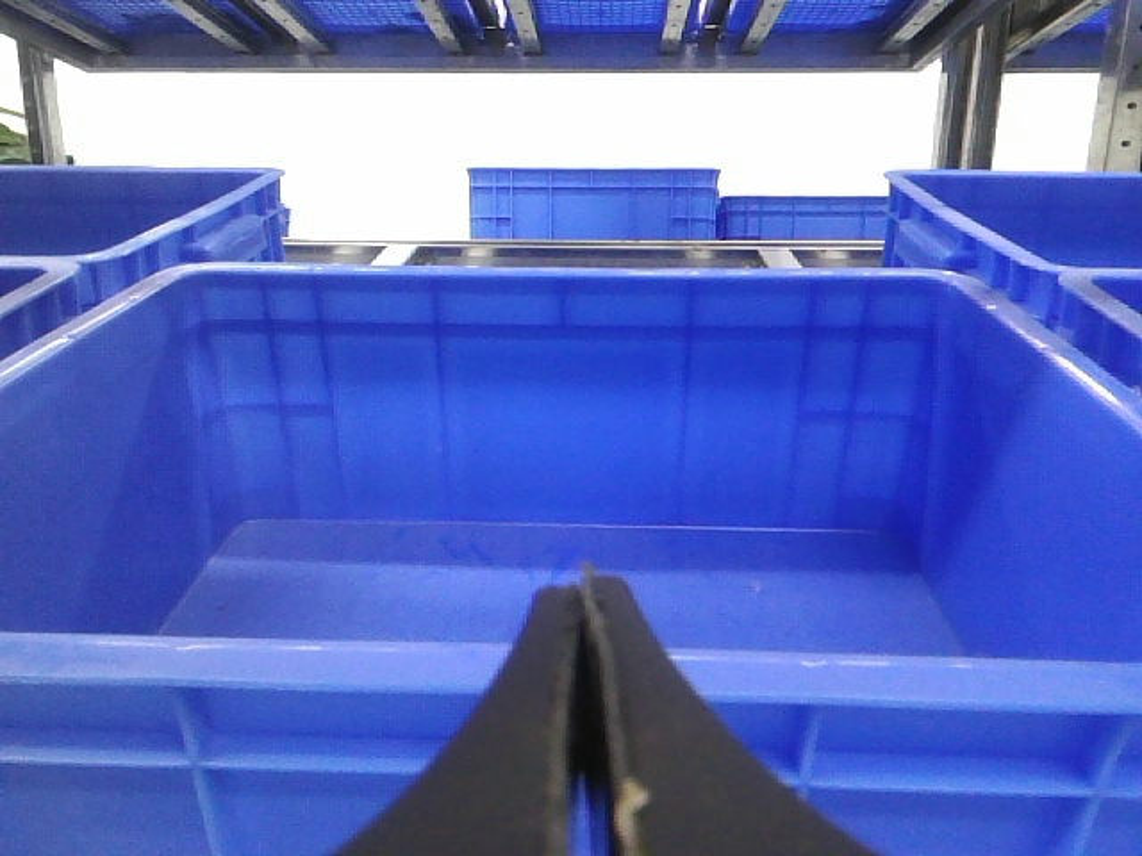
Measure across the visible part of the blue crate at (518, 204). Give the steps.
Actual size ≈ 42.1 cm
Edge pixels: (471, 203), (716, 203)
Apparent size = 716 − 471 = 245 px
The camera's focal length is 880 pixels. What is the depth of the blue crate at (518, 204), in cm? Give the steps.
Distance from the camera = focal length × actual size / apparent size = 880 × 42.1 / 245 = 151.2 cm
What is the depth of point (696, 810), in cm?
6.6
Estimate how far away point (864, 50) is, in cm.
205.2
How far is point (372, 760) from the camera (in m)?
0.20
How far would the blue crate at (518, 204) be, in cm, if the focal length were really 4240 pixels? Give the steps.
Distance from the camera = focal length × actual size / apparent size = 4240 × 42.1 / 245 = 728.6 cm
